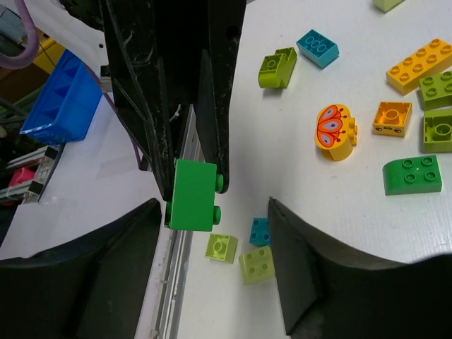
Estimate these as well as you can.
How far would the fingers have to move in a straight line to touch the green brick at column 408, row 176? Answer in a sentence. From the end effector fingertips to the green brick at column 408, row 176 it is 22.3 cm.
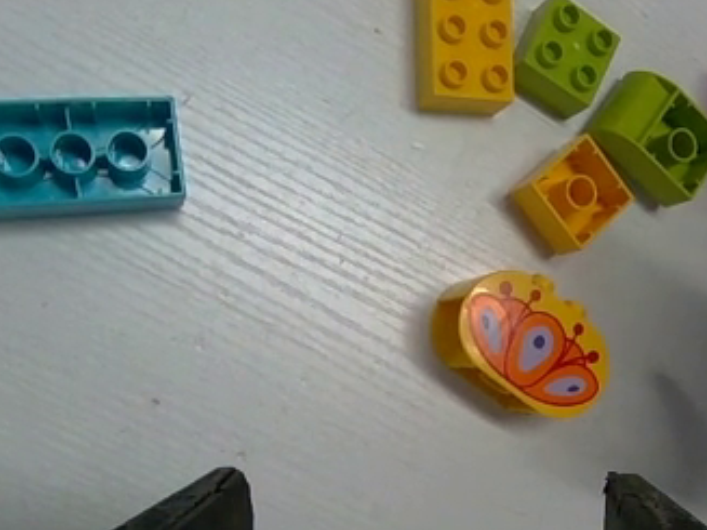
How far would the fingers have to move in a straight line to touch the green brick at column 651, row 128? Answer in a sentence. From the end effector fingertips to the green brick at column 651, row 128 it is 23.0 cm.
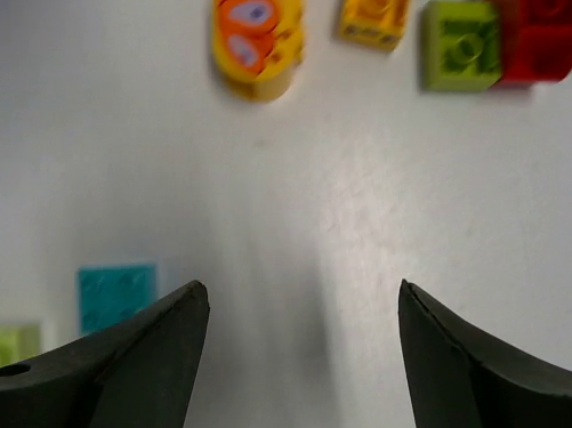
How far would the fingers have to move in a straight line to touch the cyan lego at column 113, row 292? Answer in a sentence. From the end effector fingertips to the cyan lego at column 113, row 292 it is 10.9 cm.
